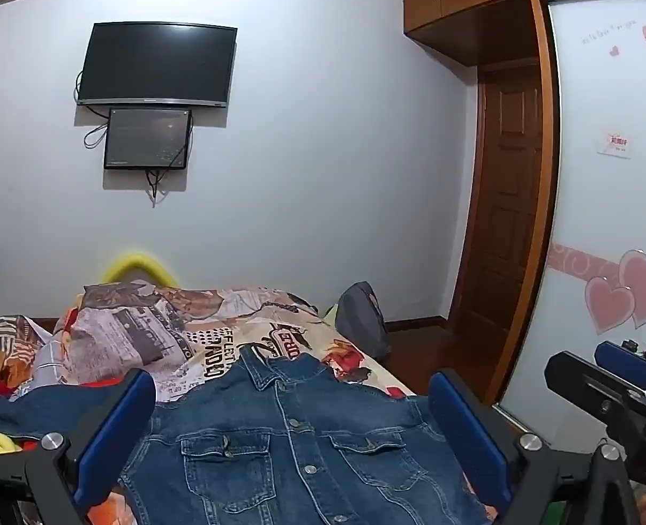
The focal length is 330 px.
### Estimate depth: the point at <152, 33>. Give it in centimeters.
About 110.2 cm.

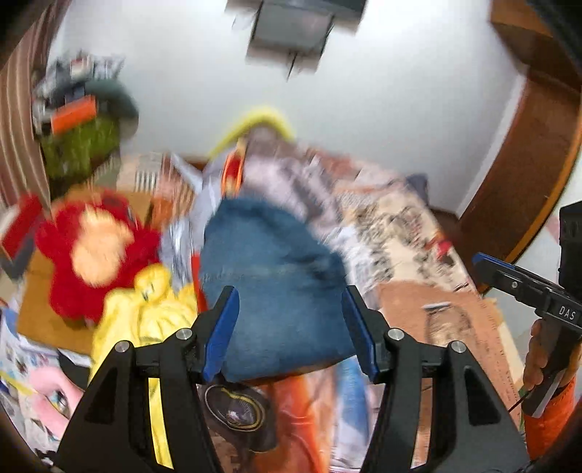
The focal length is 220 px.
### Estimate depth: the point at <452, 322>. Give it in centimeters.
About 36.6 cm.

